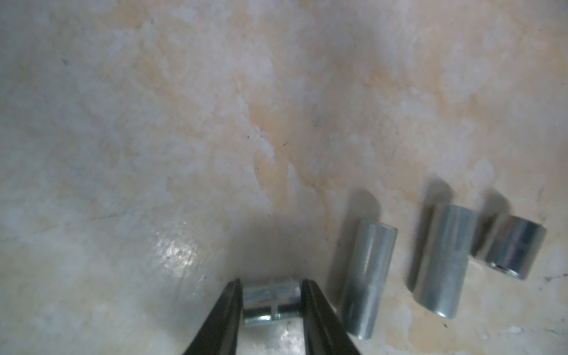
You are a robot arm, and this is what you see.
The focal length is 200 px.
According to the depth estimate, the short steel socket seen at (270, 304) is 87 millimeters from the camera.
